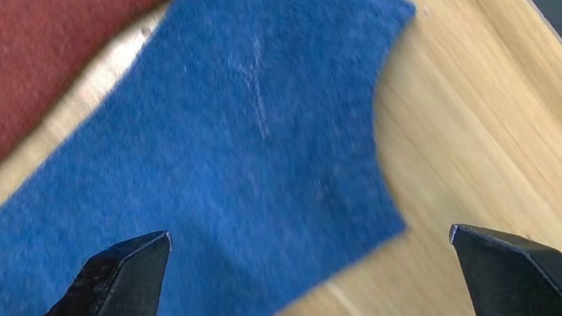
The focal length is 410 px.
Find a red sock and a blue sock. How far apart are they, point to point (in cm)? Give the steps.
Red sock: at (27, 19), depth ≈ 12.4 cm
Blue sock: at (231, 142), depth ≈ 12.9 cm
Gap in the image plane ≈ 7.2 cm
Depth gap = 12.9 - 12.4 = 0.5 cm
Straight-line distance = sqrt(gap in the image plane^2 + depth gap^2) = sqrt(7.2^2 + 0.5^2) = 7.2 cm
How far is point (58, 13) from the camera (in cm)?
12.4
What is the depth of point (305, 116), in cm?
12.9
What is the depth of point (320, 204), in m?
0.131
